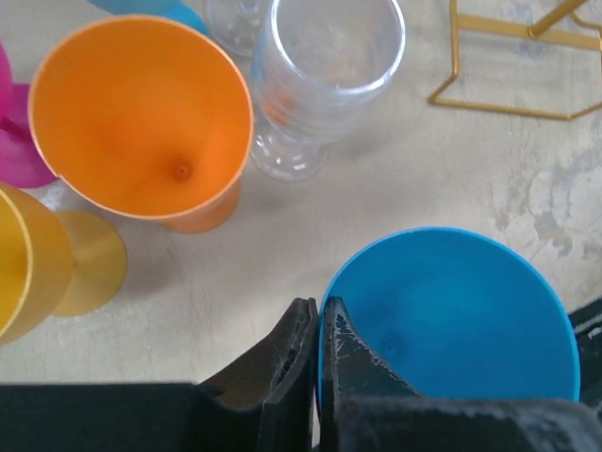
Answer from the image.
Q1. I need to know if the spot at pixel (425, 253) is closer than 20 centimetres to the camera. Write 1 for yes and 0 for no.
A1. 1

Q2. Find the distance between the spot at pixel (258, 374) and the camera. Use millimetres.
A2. About 82 millimetres.

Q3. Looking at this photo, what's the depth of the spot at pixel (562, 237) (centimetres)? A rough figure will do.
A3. About 39 centimetres.

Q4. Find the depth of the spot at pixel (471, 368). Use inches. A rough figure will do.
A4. About 6 inches.

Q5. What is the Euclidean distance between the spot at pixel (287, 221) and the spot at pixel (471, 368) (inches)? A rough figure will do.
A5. About 8 inches.

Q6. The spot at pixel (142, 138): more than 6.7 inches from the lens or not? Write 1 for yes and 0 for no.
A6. 1

